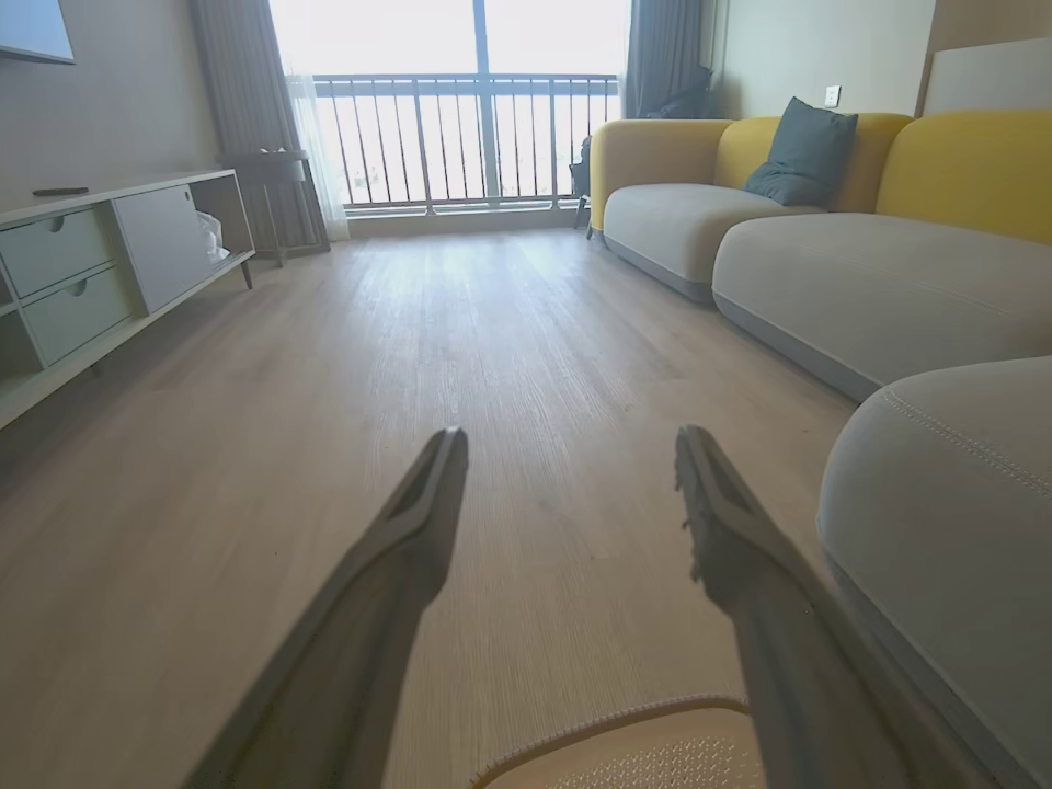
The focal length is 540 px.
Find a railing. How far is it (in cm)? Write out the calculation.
Location: (442, 138)
Edges: (467, 75), (468, 204)
Apparent size = sqrt((468 - 467)^2 + (204 - 75)^2) = 129 px
True size: about 74.1 cm
Distance from the camera = focal length * true size / apparent size = 540 * 74.1 / 129 = 310.2 cm
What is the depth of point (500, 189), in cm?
343.7
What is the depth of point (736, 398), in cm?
131.8
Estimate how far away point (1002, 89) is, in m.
1.424
